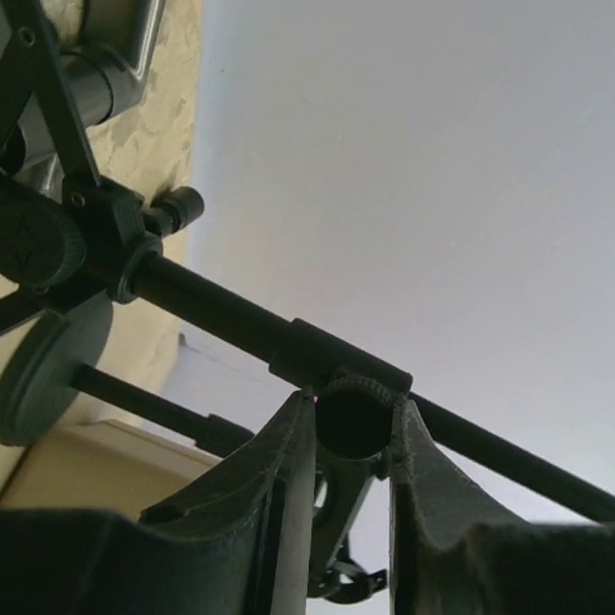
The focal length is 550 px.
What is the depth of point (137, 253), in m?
0.16
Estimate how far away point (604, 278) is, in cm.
45.1
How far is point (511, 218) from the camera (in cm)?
42.9
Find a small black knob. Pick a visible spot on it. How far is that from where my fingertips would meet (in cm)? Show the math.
Where the fingertips would meet: pixel (354, 402), depth ≈ 14.8 cm
Small black knob: pixel (33, 242), depth ≈ 13.9 cm
Ahead = object depth - fingertip depth = 13.9 - 14.8 = -0.9 cm
Right of the fingertips ≈ -8.2 cm
Down from the fingertips ≈ -4.2 cm
Straight-line distance = √(ahead² + right² + down²) = √((-0.9)² + (-8.2)² + (-4.2)²) = 9.3 cm
